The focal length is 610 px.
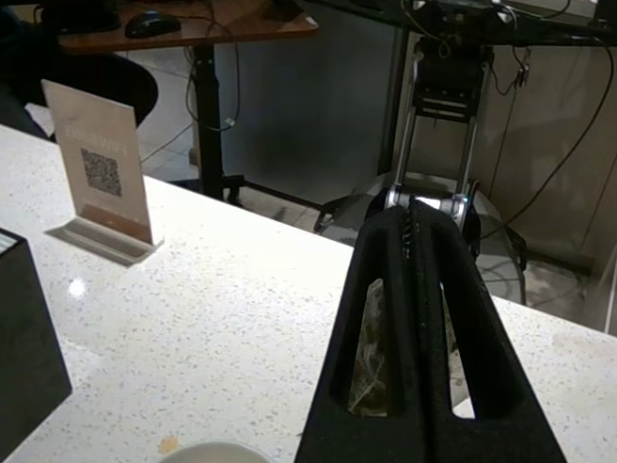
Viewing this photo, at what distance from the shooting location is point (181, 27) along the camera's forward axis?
1284mm

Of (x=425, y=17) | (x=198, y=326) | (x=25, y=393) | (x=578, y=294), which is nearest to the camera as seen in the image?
(x=25, y=393)

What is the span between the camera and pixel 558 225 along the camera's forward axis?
5.605ft

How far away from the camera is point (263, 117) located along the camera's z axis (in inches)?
76.09

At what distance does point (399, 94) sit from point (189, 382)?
4.373 feet

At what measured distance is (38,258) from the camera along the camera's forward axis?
624 millimetres

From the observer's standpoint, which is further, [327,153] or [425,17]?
[327,153]

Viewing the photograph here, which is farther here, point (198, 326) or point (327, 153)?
point (327, 153)

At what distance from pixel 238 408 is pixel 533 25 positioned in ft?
3.596

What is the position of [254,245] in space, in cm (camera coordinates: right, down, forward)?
(-5.5, 1.4, 64.6)

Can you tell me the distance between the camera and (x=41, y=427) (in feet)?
1.541

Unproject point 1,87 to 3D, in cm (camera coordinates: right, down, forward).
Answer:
(-60.4, -28.4, 126.4)

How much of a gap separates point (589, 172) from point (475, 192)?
0.321 metres

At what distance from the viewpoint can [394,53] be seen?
159.6 centimetres

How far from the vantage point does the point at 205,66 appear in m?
1.553

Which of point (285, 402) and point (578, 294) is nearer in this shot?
point (285, 402)

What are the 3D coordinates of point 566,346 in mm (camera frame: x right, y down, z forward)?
(236, 105, 535)

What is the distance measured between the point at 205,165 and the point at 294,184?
36.4cm

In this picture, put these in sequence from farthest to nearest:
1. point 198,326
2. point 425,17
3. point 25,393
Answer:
point 425,17 > point 198,326 > point 25,393

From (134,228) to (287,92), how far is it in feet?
4.206

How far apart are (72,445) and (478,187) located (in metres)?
1.498

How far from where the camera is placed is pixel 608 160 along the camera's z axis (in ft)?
5.031

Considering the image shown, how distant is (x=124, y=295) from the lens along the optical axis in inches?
23.02
